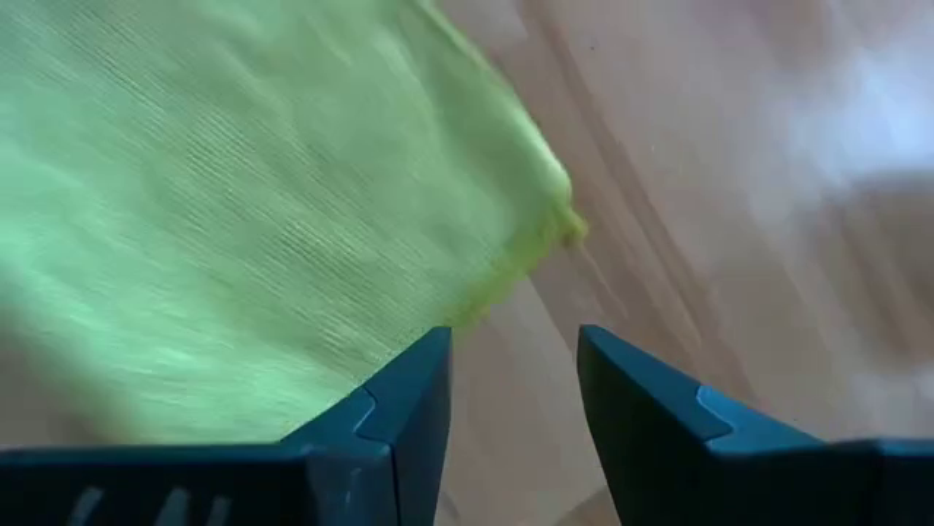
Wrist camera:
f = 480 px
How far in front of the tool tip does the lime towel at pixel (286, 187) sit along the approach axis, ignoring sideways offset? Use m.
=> 0.045 meters
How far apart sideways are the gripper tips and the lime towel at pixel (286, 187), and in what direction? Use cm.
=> 6.6 centimeters to the left
